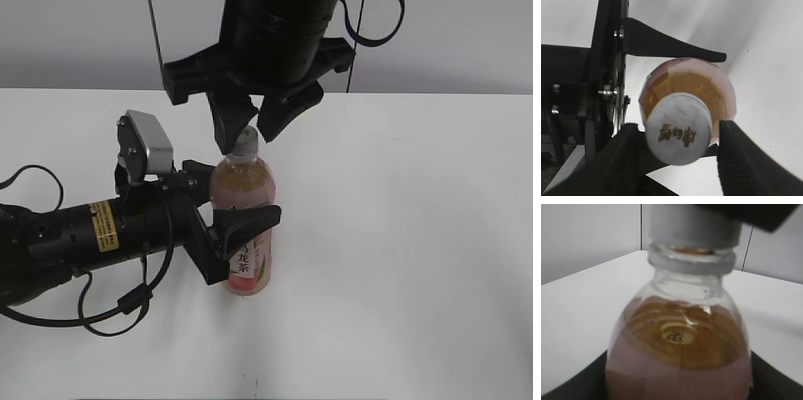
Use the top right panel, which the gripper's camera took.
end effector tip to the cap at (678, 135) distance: 15 millimeters
